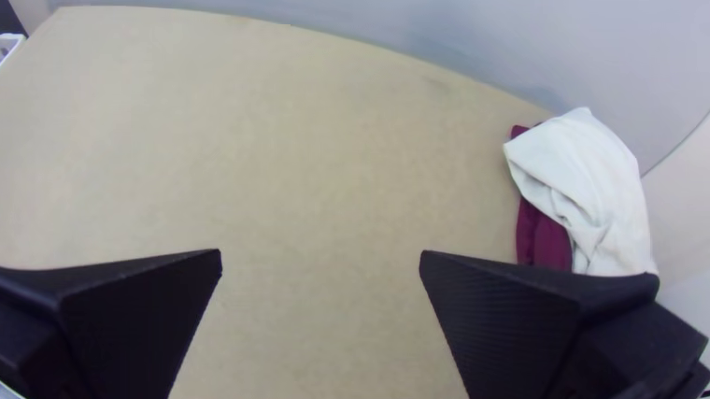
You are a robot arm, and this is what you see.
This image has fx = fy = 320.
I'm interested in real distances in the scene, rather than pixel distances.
[INFO] spatial distance the spot at pixel column 132, row 112 to the spot at pixel column 319, row 344: 0.346 m
[INFO] larger camera distance the spot at pixel column 201, row 22 or the spot at pixel column 328, row 18: The spot at pixel column 328, row 18
[INFO] the spot at pixel column 292, row 368 depth from viewpoint: 0.239 m
[INFO] lens-to-spot at pixel column 211, row 168 distance: 0.305 m
[INFO] the spot at pixel column 319, row 344 z-depth: 0.251 m
[INFO] distance from camera to the spot at pixel column 132, row 112: 0.321 m
[INFO] the spot at pixel column 400, row 171 depth from viewpoint: 0.332 m
